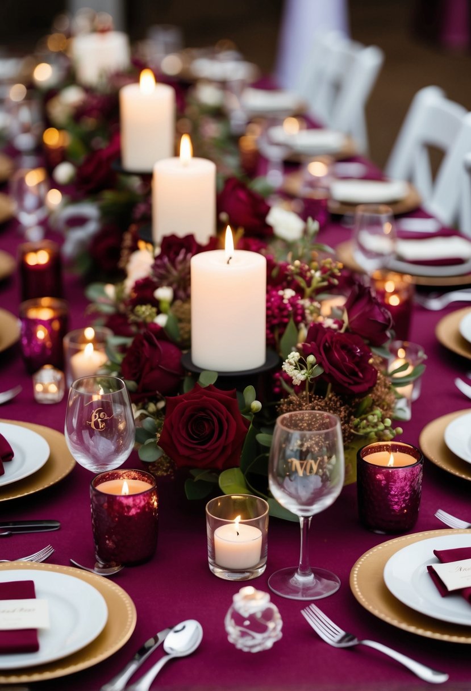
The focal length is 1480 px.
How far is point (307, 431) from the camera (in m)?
1.459
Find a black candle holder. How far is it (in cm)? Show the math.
Location: (242, 376)
Edge pixels: (185, 369), (267, 378)
Span in the image = √((267 - 185)² + (378 - 369)²) = 82 px
Actual span ≈ 9.7 cm
Depth = focal length · actual span / span in the image = 1480 · 9.7 / 82 = 175.1 cm
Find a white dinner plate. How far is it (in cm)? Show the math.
Location: (369, 191)
Edge pixels: (330, 191), (409, 190)
Span in the image = √((409 - 330)² + (191 - 190)²) = 79 px
Actual span ≈ 16.7 cm
Depth = focal length · actual span / span in the image = 1480 · 16.7 / 79 = 312.9 cm
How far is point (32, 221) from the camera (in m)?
3.007
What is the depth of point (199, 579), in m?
1.587
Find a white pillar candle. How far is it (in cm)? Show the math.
Location: (228, 309)
Edge pixels: (227, 371), (228, 227)
Span in the image = √((228 - 227)² + (371 - 227)²) = 144 px
Actual span ≈ 16.8 cm
Depth = focal length · actual span / span in the image = 1480 · 16.8 / 144 = 172.7 cm
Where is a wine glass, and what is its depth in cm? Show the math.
Location: (305, 490)
Edge pixels: (303, 598), (308, 410)
Span in the image = √((308 - 303)² + (598 - 410)²) = 188 px
Actual span ≈ 18.8 cm
Depth = focal length · actual span / span in the image = 1480 · 18.8 / 188 = 148.0 cm
